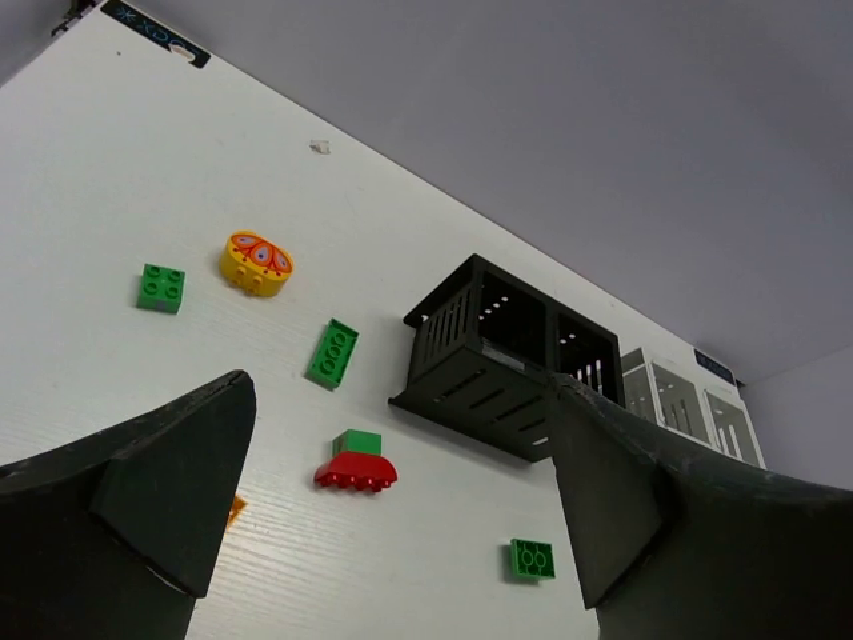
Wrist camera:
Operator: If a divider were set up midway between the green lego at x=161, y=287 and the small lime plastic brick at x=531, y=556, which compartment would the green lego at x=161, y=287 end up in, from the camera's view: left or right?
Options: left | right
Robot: left
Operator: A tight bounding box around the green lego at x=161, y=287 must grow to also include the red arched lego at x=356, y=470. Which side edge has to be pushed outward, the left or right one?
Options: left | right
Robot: right
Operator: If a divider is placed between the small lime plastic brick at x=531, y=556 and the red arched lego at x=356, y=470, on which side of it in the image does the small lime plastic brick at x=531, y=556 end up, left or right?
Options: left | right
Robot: right
